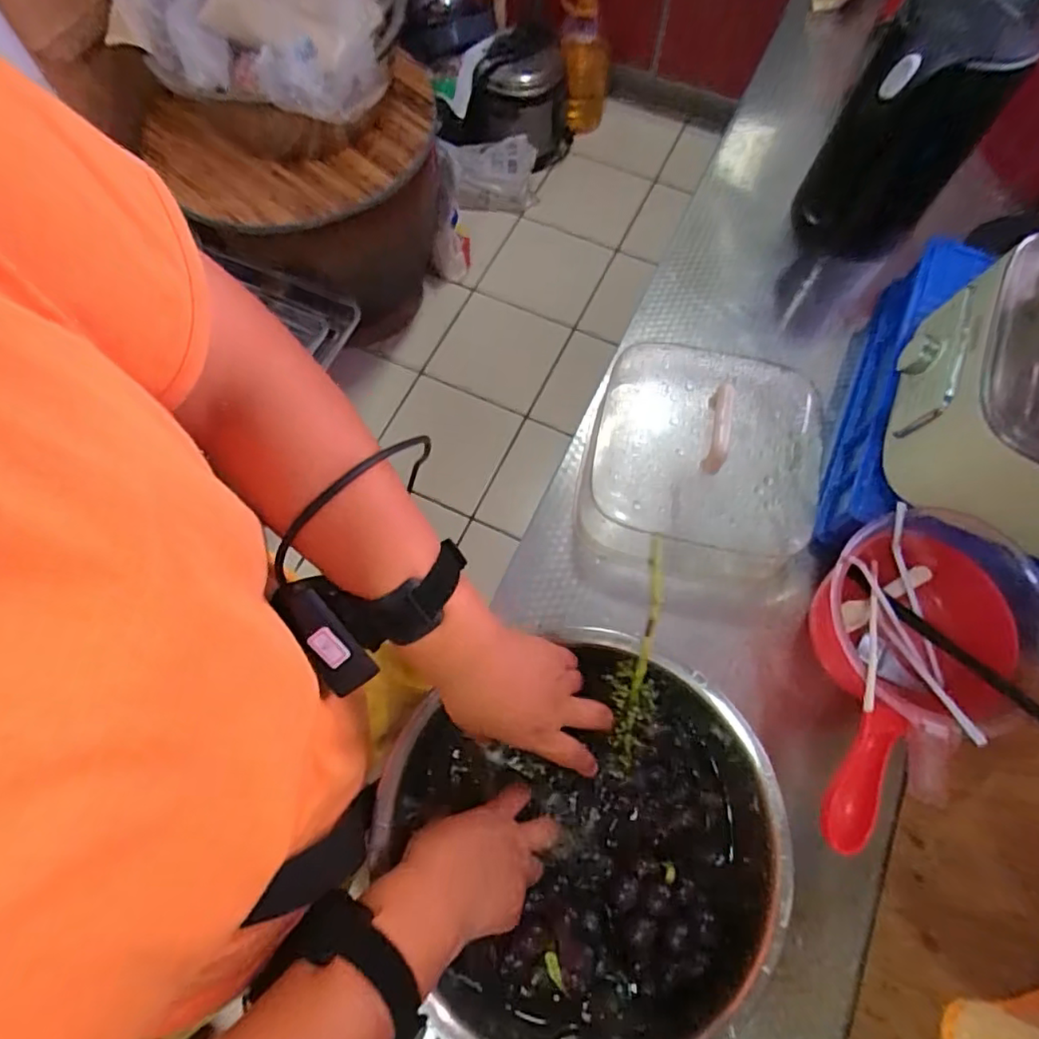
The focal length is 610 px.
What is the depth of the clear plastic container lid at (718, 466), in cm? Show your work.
Opposite edges: (588, 452), (821, 451)
Actual size ≈ 21.0 cm
Apparent size = √((821 - 588)² + (452 - 451)²) = 233 px
Depth = focal length · actual size / apparent size = 610 · 21.0 / 233 = 55.0 cm
